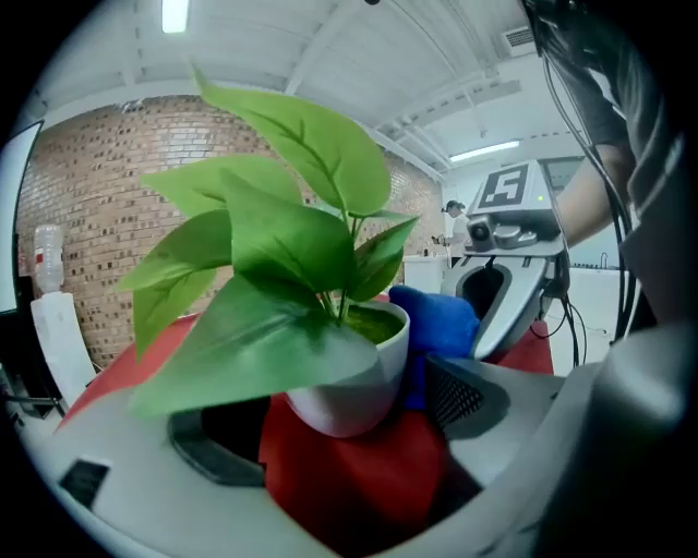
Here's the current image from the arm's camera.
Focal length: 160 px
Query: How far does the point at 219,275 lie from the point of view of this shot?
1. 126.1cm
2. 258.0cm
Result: 1.
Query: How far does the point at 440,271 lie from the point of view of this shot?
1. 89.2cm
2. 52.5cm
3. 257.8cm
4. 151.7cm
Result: 3.
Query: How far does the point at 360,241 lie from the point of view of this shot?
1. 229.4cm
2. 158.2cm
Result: 1.
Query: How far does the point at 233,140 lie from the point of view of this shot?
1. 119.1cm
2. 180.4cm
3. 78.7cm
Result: 1.
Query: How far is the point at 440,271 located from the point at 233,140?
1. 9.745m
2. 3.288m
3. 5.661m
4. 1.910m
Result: 2.
